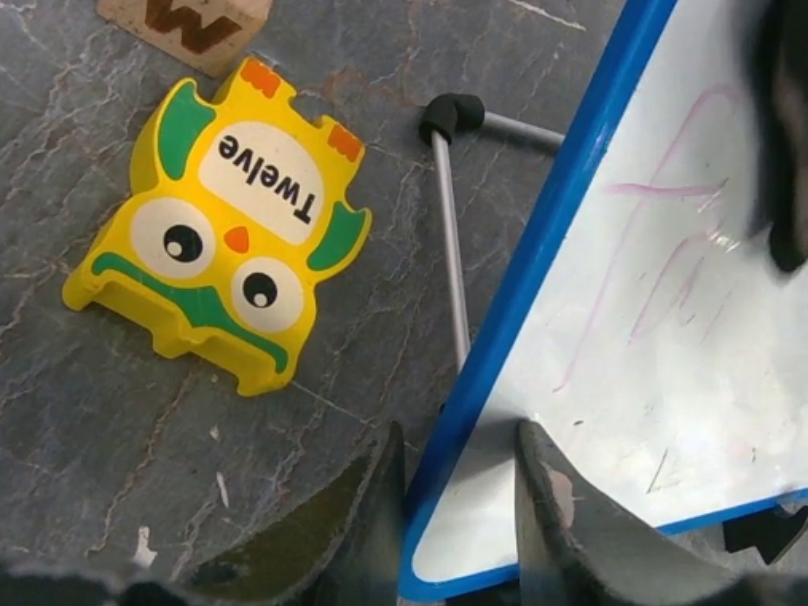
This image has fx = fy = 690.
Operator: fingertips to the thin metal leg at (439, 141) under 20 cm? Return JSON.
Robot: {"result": true}
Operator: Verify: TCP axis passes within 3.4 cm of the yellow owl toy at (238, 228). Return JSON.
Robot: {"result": false}
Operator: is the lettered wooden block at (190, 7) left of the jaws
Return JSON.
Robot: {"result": true}
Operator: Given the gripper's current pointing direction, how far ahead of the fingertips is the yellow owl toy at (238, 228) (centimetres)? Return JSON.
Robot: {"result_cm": 3.7}
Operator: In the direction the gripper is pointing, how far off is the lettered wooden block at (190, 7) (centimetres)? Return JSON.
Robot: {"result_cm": 7.3}
